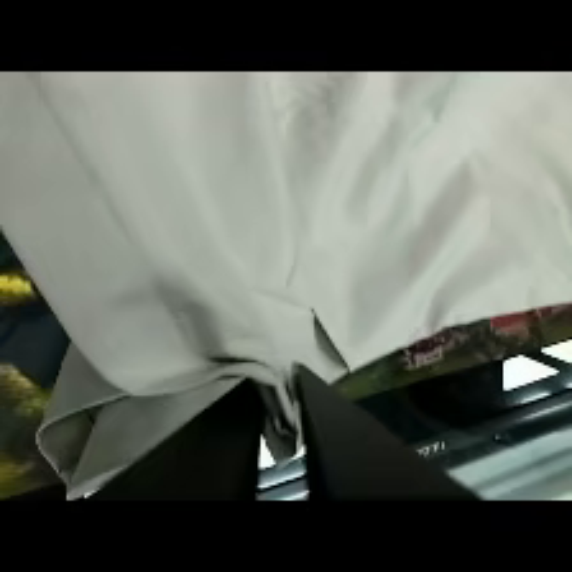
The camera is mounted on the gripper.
> What distance is the spot at pixel (x=42, y=323) from the camera at? (Unit: meters)
0.238
> What is the distance between the camera and the spot at pixel (x=563, y=384)? (Unit: meters)
0.383
> The spot at pixel (x=545, y=353) is it farther from camera than the spot at pixel (x=26, y=284)? (yes/no)
yes
> Give me the difference in range between the spot at pixel (x=565, y=481) and the spot at pixel (x=49, y=353), the first being farther. (Unit: meters)
0.162
> Could you estimate how far the spot at pixel (x=376, y=371) is from the camera? (Unit: meters)
0.319
> Based on this photo, what's the distance between the spot at pixel (x=563, y=384) and the spot at pixel (x=42, y=323)? (Unit: meters)
0.312
> The spot at pixel (x=545, y=353) and the spot at pixel (x=565, y=481): distance? (Unit: meters)
0.098
